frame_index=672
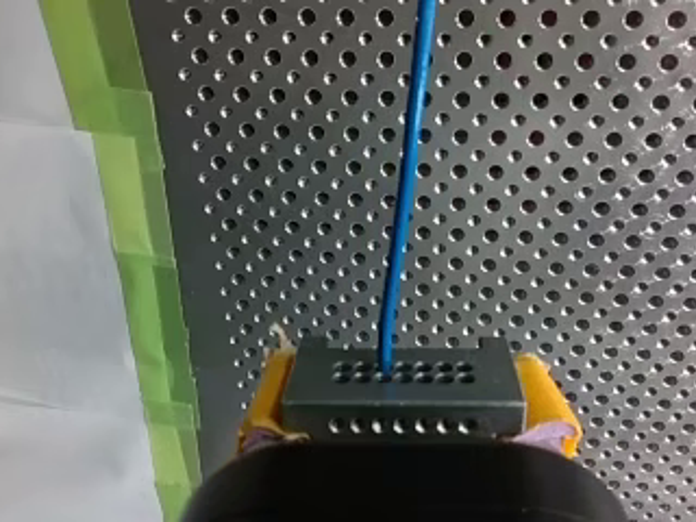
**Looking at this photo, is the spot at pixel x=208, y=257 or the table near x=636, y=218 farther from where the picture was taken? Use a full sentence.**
As for the spot at pixel x=208, y=257 and the table near x=636, y=218, the farther away is the spot at pixel x=208, y=257.

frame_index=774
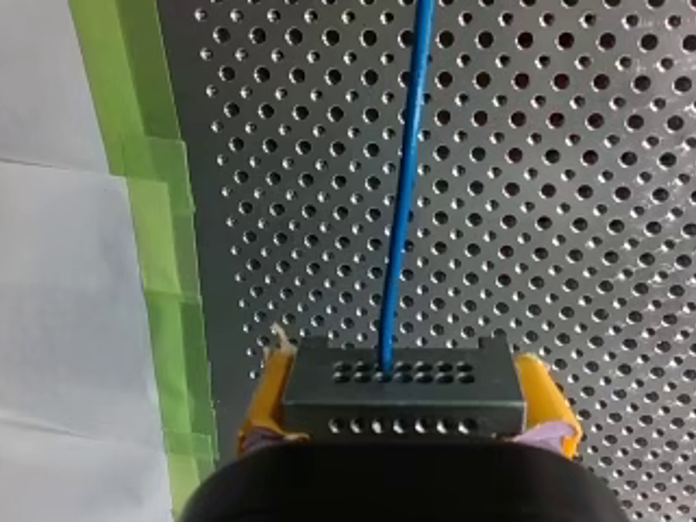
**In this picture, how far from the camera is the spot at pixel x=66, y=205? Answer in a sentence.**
The distance between the camera and the spot at pixel x=66, y=205 comes out to 0.439 m.

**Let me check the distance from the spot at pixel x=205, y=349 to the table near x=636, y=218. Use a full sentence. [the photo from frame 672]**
The distance separating the spot at pixel x=205, y=349 and the table near x=636, y=218 is roughly 0.296 m.

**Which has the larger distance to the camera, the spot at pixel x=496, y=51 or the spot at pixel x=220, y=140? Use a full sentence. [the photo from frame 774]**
Of the spot at pixel x=496, y=51 and the spot at pixel x=220, y=140, the one sitting further away is the spot at pixel x=220, y=140.

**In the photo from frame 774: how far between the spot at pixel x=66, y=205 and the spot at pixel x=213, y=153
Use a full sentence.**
The actual distance between the spot at pixel x=66, y=205 and the spot at pixel x=213, y=153 is close to 0.114 m.

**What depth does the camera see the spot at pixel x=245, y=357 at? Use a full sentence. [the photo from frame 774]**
The camera depth at the spot at pixel x=245, y=357 is 0.468 m.

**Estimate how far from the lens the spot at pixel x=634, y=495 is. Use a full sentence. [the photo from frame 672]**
Along the camera's viewing axis, the spot at pixel x=634, y=495 is 0.467 m out.

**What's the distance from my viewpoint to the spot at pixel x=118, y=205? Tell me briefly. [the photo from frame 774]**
The spot at pixel x=118, y=205 sits 0.430 m from the camera.

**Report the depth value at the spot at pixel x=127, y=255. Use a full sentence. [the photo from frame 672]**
The camera sees the spot at pixel x=127, y=255 at a depth of 0.438 m.

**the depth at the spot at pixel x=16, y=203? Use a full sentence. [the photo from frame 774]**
The camera sees the spot at pixel x=16, y=203 at a depth of 0.449 m.

